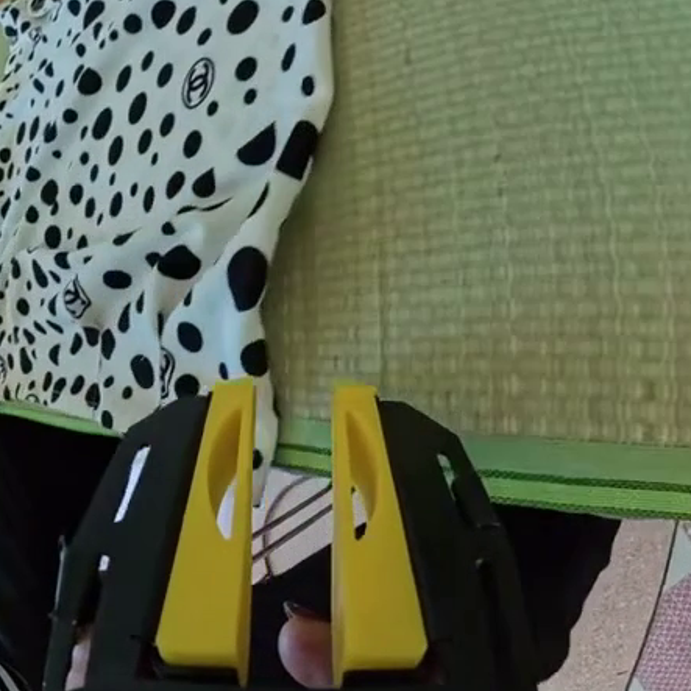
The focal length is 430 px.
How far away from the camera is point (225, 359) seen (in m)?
0.196

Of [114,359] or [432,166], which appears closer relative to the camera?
[432,166]

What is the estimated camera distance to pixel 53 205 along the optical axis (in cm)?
31.6

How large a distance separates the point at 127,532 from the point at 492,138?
0.175 metres

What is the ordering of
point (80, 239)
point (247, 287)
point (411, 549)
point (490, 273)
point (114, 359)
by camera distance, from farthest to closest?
point (80, 239), point (114, 359), point (247, 287), point (490, 273), point (411, 549)

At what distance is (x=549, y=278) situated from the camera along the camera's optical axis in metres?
0.146

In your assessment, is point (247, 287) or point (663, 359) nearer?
point (663, 359)

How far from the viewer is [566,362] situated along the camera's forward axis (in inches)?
5.58

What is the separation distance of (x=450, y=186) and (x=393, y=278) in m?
0.043

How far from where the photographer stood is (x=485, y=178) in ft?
0.518

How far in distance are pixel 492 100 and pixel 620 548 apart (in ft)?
2.205

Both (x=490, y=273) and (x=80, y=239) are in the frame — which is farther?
(x=80, y=239)

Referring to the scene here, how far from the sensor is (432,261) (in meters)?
0.167

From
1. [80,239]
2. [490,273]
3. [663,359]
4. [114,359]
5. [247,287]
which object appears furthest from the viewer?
[80,239]

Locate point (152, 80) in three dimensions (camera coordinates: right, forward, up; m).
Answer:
(-0.128, 0.256, 0.189)

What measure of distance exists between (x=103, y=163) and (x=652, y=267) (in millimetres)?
337

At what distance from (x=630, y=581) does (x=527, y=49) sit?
0.721m

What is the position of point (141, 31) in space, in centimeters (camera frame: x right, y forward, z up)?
(-14.5, 26.2, 24.4)

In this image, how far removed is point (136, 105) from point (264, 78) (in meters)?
0.123

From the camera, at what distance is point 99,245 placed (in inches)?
10.19

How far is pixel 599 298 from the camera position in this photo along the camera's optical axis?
137 mm

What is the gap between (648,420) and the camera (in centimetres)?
12.7

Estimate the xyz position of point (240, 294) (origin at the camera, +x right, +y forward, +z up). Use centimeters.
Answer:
(-4.5, 18.5, 2.3)
